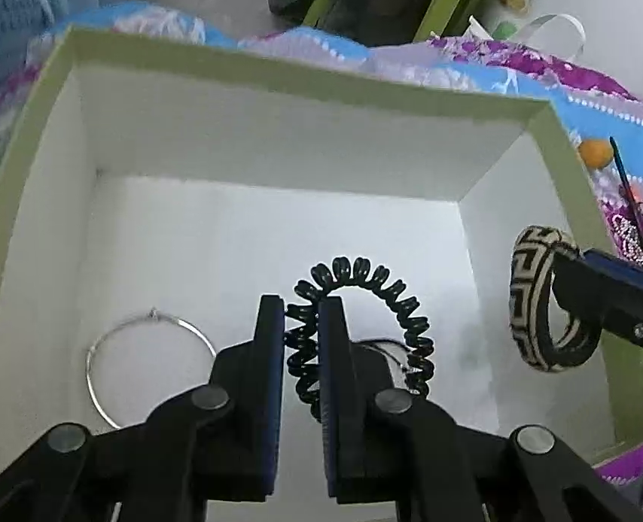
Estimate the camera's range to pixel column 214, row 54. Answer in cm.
17.0
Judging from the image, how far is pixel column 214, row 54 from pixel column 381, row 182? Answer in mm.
135
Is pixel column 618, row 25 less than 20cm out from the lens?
nope
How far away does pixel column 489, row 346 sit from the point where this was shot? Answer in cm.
26.7
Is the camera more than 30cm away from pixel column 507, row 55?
yep
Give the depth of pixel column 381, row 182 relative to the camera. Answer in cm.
27.2
